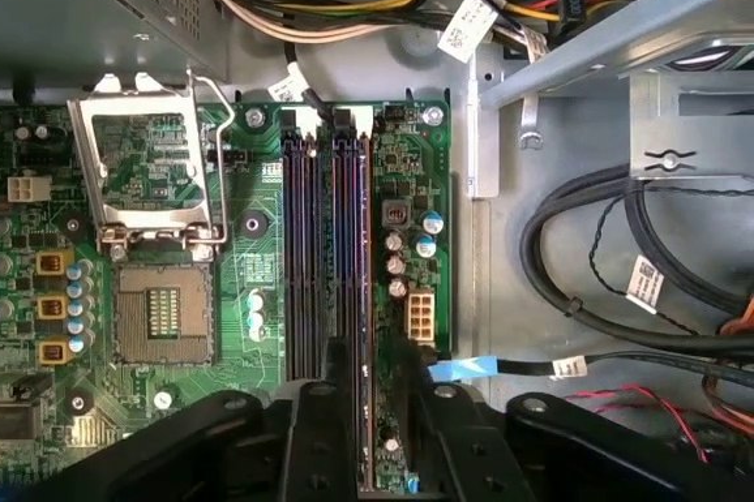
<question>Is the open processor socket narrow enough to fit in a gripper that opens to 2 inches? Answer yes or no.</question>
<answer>yes</answer>
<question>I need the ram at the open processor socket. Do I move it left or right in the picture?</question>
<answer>left</answer>
